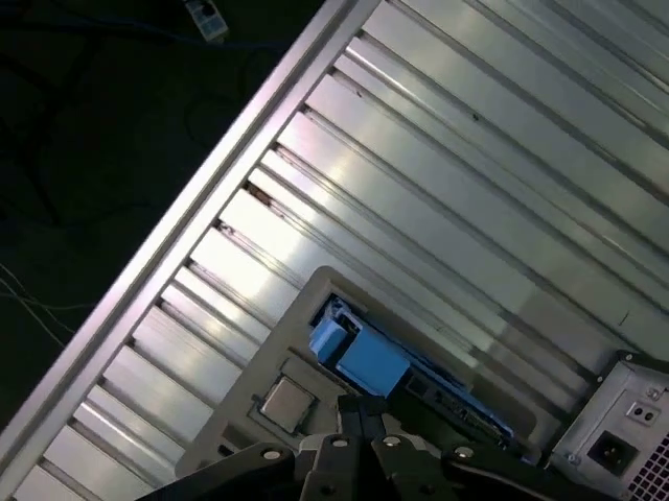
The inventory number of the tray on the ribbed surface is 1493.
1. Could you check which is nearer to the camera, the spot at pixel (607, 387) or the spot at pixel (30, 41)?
The spot at pixel (607, 387).
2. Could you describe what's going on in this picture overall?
A black gripper reaches in over a ribbed metal work surface, where a grey-brown tray holds a blue part and a squarish silver piece. A metal box with a power socket sits off to the right. Beyond the table's edge is a dark area with some cables.
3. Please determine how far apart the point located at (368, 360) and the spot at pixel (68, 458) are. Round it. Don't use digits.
Thirty centimetres.
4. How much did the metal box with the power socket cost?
Can't tell from the photo.
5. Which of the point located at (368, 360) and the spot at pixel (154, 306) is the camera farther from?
The spot at pixel (154, 306).
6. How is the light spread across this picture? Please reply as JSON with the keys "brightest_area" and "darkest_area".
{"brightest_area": "reflections on the ribbed metal surface", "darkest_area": "the area beyond the table's edge at the upper left"}
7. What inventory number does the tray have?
The tray's inventory number is 1493.
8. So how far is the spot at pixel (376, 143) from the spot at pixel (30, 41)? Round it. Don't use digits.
One hundred twenty-nine centimetres.
